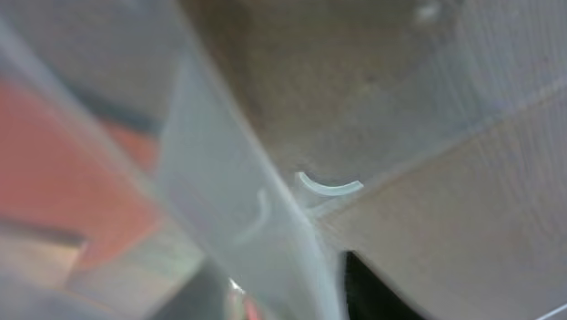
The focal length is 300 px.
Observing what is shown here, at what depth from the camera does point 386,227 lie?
19.4 cm

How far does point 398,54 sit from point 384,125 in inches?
1.37

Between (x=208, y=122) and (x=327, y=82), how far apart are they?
0.174ft

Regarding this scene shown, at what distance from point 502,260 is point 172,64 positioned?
12.76 inches

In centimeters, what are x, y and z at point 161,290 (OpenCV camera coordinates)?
(-7.0, 7.4, 16.8)

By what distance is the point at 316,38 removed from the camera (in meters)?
0.117

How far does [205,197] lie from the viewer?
137 millimetres

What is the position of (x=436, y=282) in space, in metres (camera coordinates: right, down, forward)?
(0.136, 0.109, 0.259)

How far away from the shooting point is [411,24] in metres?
0.124

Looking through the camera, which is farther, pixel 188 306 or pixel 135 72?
pixel 135 72

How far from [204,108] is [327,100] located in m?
0.054

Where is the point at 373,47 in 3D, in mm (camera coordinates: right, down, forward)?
(38, -48, 125)

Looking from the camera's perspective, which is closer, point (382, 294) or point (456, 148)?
point (382, 294)

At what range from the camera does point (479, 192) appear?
0.204 m

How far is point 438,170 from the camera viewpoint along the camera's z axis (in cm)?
17.9

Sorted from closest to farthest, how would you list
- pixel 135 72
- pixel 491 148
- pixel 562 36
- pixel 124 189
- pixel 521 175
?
pixel 135 72
pixel 124 189
pixel 562 36
pixel 491 148
pixel 521 175

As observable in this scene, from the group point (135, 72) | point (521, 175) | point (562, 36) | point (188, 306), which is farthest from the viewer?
point (521, 175)

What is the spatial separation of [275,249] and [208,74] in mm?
104

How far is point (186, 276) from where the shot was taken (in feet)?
0.544

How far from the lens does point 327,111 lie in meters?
0.136

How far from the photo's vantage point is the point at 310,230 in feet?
0.567

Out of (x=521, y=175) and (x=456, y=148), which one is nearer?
(x=456, y=148)

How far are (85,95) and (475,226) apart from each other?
26.3 centimetres
